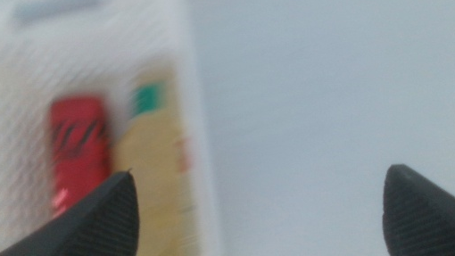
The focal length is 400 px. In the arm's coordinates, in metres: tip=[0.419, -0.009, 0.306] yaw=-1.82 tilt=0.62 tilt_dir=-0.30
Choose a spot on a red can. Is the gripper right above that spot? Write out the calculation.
Red can: at (78, 149)
Spot straight below the gripper: (244, 200)
Offset right in the picture: about -0.149 m
Offset up in the picture: about 0.049 m
Picture right, in the arm's axes = (cos(yaw), sin(yaw)) = (cos(-1.82), sin(-1.82)) = (-0.247, -0.969)
Picture up, in the arm's axes = (-sin(yaw), cos(yaw)) = (0.969, -0.247)
Move = offset right * picture right + offset up * picture up = -0.149 * (-0.247, -0.969) + 0.049 * (0.969, -0.247) = (0.084, 0.132) m
Target = tip + move = (0.419, -0.009) + (0.084, 0.132) = (0.503, 0.123) m
Length of the move = sqrt(0.084^2 + 0.132^2) = 0.156 m
Lined up (within 0.02 m)? 0.156 >= 0.02, so no
